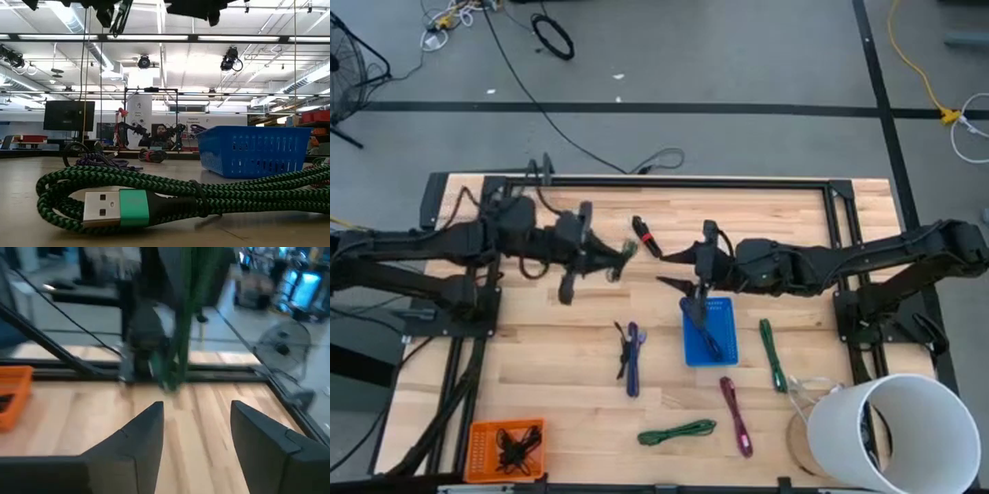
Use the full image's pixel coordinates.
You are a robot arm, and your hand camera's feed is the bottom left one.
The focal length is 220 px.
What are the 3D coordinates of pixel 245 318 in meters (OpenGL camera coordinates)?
(1.430, 0.924, -3.893)

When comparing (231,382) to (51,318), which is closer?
(231,382)

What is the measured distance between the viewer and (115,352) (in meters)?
0.694

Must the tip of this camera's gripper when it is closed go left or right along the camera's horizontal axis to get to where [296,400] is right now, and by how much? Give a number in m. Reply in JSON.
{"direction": "right", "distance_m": 0.321}

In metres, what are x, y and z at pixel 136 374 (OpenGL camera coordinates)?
(-0.071, -0.012, -0.584)

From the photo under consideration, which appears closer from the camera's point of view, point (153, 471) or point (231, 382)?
point (153, 471)

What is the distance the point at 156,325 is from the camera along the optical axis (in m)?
0.518

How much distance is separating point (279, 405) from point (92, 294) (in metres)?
0.858

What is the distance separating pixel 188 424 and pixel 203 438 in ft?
0.157

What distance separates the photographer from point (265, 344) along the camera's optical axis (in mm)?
2171

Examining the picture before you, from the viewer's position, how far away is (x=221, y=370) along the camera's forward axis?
0.660 metres

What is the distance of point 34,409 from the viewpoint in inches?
18.88

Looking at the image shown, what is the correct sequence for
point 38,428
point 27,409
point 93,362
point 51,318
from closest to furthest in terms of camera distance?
point 38,428, point 27,409, point 93,362, point 51,318

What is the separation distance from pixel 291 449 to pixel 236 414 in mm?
36

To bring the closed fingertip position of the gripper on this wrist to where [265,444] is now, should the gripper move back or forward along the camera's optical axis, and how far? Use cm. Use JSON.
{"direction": "back", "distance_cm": 3.7}

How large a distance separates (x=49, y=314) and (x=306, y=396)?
3.219 metres

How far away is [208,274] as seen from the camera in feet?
0.505

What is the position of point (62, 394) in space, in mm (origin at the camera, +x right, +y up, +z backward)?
(-236, -55, -527)

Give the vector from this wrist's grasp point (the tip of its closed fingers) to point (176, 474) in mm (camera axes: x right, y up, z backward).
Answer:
(3, -161, -276)

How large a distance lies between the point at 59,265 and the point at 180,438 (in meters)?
5.157

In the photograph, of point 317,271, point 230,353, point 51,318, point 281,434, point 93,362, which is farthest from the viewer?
point 317,271

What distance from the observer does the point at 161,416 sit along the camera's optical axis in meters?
0.090

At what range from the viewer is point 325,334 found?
3.629 metres

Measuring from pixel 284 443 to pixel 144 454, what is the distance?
0.136 feet

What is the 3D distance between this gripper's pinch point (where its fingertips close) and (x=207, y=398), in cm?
46.6

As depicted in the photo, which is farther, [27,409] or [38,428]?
[27,409]

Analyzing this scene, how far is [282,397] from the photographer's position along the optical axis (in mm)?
574
